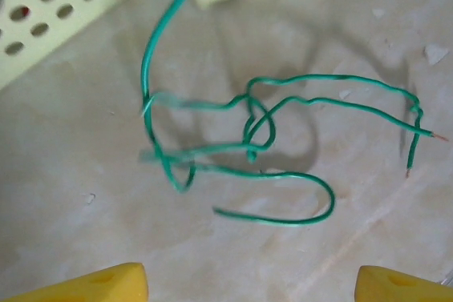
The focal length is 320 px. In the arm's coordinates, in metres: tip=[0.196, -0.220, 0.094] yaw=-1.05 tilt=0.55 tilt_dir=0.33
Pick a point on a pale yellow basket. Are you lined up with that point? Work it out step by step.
Pale yellow basket: at (44, 6)
Going straight down, the gripper lands at: (234, 240)
Gap right in the picture ~ -0.088 m
Gap up in the picture ~ 0.108 m
Picture right, in the arm's axes = (cos(yaw), sin(yaw)) = (cos(-1.05), sin(-1.05)) = (0.498, -0.867)
Picture up, in the arm's axes = (-sin(yaw), cos(yaw)) = (0.867, 0.498)
Move = gap right * picture right + gap up * picture up = -0.088 * (0.498, -0.867) + 0.108 * (0.867, 0.498) = (0.050, 0.130) m
New position = tip + move = (0.196, -0.220) + (0.050, 0.130) = (0.246, -0.090) m
Length of the move = sqrt(0.050**2 + 0.130**2) = 0.139 m
Lined up (within 0.02 m)? 0.139 >= 0.02, so no
